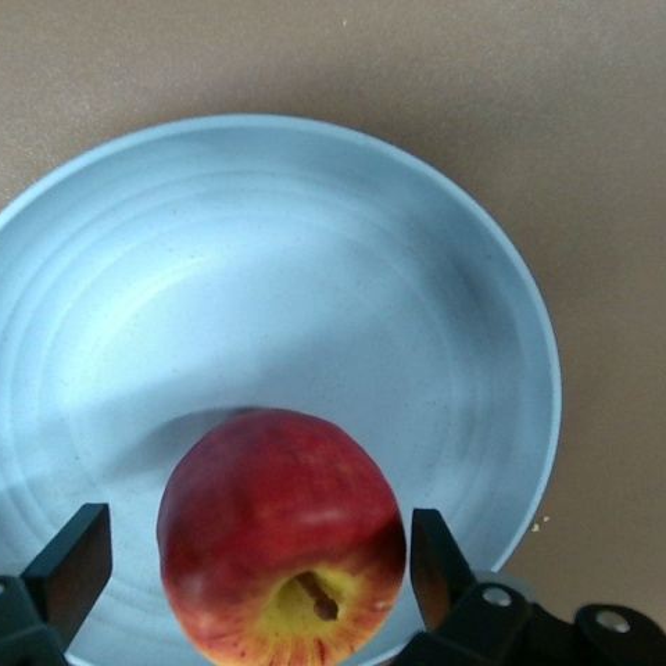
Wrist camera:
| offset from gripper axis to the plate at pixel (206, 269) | left: 1 inch and up: 3 inches |
